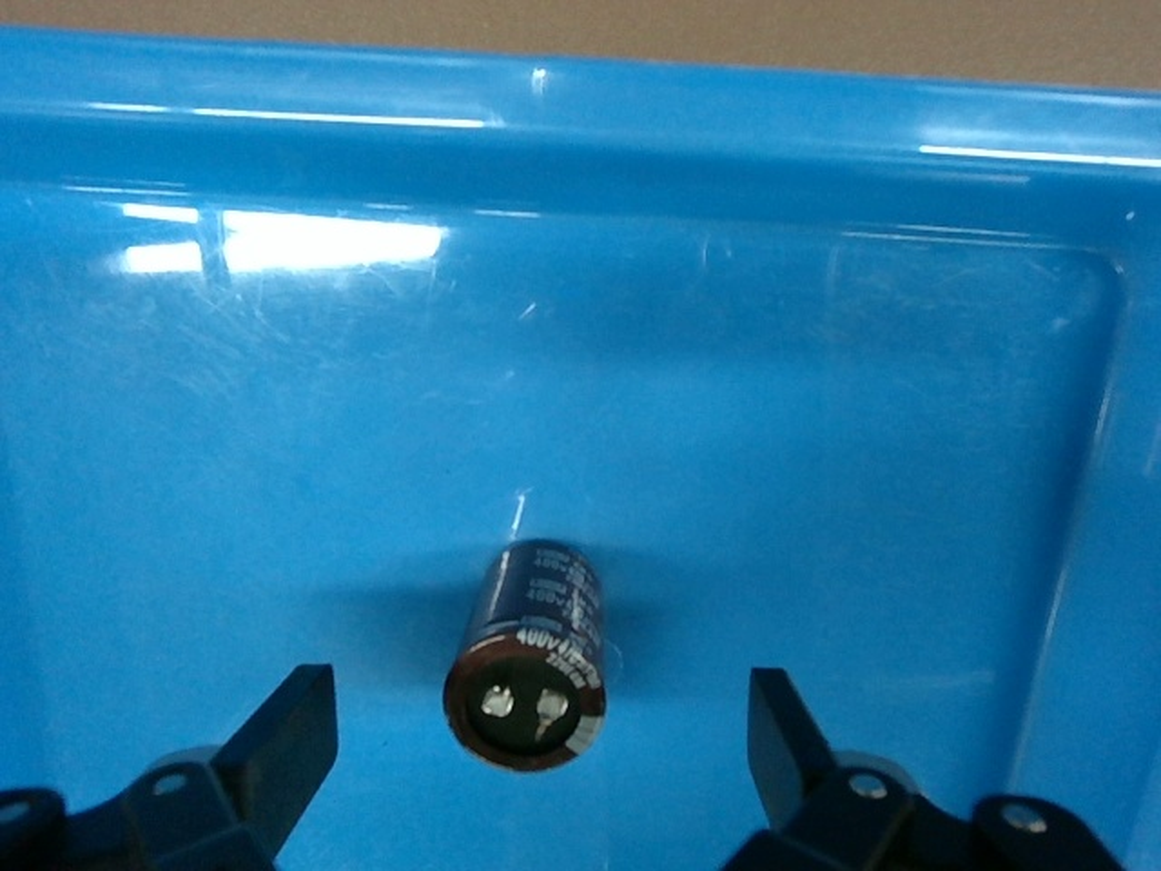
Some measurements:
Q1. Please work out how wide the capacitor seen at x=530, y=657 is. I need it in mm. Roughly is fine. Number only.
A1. 28

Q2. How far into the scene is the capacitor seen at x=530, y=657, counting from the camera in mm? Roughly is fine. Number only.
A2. 128

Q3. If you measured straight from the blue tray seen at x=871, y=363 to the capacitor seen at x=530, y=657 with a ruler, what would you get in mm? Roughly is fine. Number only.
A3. 101

